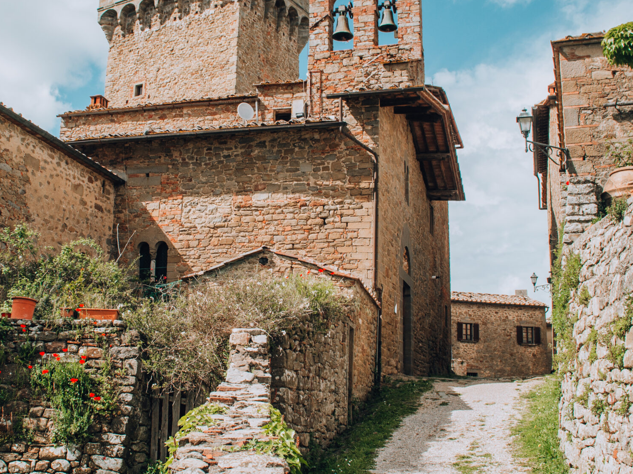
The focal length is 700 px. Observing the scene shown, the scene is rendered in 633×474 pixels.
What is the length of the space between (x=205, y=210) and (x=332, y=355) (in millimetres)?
5358

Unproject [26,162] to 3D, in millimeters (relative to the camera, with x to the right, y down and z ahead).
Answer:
(-5180, -1331, 11983)

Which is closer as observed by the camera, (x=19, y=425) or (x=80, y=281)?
(x=19, y=425)

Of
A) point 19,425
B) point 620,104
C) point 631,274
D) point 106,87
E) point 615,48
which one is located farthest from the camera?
point 106,87

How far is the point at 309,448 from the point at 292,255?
4435 mm

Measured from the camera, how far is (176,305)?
28.7 ft

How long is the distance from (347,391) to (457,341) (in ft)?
58.7

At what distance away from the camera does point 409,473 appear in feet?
27.9

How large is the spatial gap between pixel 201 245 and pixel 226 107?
18.1ft

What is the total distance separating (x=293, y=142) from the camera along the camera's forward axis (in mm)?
14180

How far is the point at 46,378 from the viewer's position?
25.7 feet

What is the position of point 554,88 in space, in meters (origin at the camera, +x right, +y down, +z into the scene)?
(4.28, -2.71, 12.97)

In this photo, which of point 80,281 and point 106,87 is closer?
point 80,281

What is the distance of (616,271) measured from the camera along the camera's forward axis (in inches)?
272

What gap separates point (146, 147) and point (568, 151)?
852cm

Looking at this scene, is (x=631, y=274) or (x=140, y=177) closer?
(x=631, y=274)

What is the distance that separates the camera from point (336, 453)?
9.48m

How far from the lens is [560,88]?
1138 cm

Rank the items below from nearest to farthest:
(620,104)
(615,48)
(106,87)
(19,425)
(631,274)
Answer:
(631,274) → (19,425) → (615,48) → (620,104) → (106,87)

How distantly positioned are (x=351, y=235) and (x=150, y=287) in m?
4.02

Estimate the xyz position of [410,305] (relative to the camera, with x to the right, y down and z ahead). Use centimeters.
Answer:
(214, 156, 1653)

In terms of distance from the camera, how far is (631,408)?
6233 mm

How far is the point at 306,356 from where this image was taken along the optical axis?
9073 millimetres
